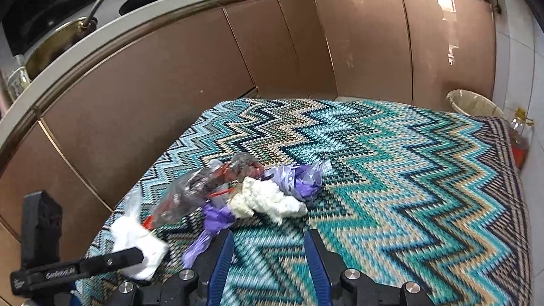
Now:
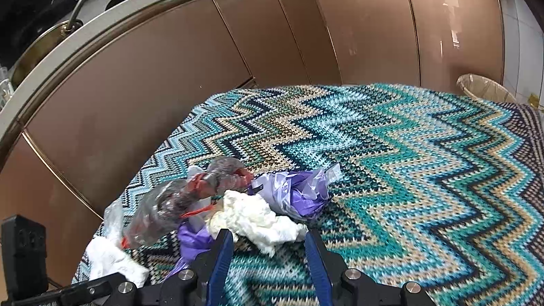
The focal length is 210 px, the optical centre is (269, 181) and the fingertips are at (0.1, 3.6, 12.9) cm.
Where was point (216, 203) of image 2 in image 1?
[236, 187]
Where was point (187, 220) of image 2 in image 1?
[211, 200]
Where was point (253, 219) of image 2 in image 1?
[268, 196]
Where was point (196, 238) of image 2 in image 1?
[219, 213]
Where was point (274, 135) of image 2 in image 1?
[278, 139]
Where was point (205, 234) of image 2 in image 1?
[226, 211]
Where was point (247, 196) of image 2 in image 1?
[261, 181]
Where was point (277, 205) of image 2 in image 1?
[284, 188]
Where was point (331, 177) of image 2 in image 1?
[324, 169]
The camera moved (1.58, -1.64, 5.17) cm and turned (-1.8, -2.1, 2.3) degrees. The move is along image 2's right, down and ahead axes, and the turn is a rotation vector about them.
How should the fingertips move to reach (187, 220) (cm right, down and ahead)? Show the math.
Match in image 1: (211, 200)
Lens distortion: too large to triangulate
Depth by eye ≈ 15.1 cm
Right of the camera ≈ -6.2 cm
Down from the camera ≈ 3.0 cm
From the fingertips = (right, down, depth) - fingertips = (-6.2, 3.0, 15.1) - (0.1, 3.6, 12.9) = (-6.3, -0.6, 2.2) cm
Between the fingers? no
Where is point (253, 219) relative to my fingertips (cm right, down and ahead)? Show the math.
Match in image 1: (268, 196)
Lens distortion: small
With the camera's turn undone = (268, 196) rotated by (1.8, 2.1, -2.3) degrees = (276, 189)
Disparity in y = 189 - 219 = -30 px
Pixels from centre = 189 - 181 = 8 px
Depth = (focal length × move down - pixels from centre × move ahead) / disparity = (210 × (-1.64) - 8 × 5.17) / (-30) = (-344.4 - 41.36) / (-30) = -385.76 / (-30) = 12.9 cm
Right of the camera = (x - centre x) × depth / focal length = (253 - 269) × 12.9 / 210 = -1.0 cm
Down from the camera = (y - centre y) × depth / focal length = (219 - 181) × 12.9 / 210 = 2.3 cm
From the fingertips = (right, down, depth) - fingertips = (-1.0, 2.3, 12.9) - (0.1, 3.6, 12.9) = (-1.1, -1.3, 0.0) cm
Between the fingers? maybe
